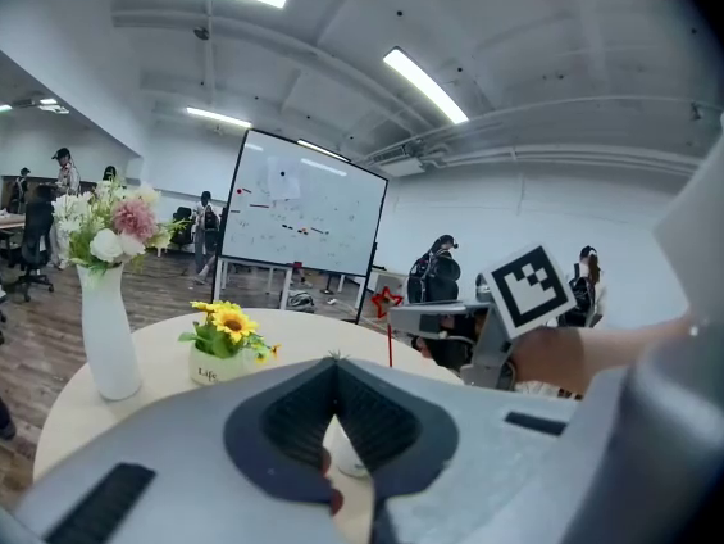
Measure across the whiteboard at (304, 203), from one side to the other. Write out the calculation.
Physical span: about 83.9 cm
Edges: (292, 264), (316, 152)
Span in pixels = sqrt((316 - 292)^2 + (264 - 152)^2) = 115 px
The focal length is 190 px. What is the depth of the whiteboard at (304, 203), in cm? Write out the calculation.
Depth = focal length * physical span / span in pixels = 190 * 83.9 / 115 = 138.6 cm
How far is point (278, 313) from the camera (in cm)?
78.4
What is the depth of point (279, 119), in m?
3.163
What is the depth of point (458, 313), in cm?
16.2
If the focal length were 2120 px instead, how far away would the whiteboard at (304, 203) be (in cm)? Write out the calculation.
Depth = focal length * physical span / span in pixels = 2120 * 83.9 / 115 = 1546.7 cm
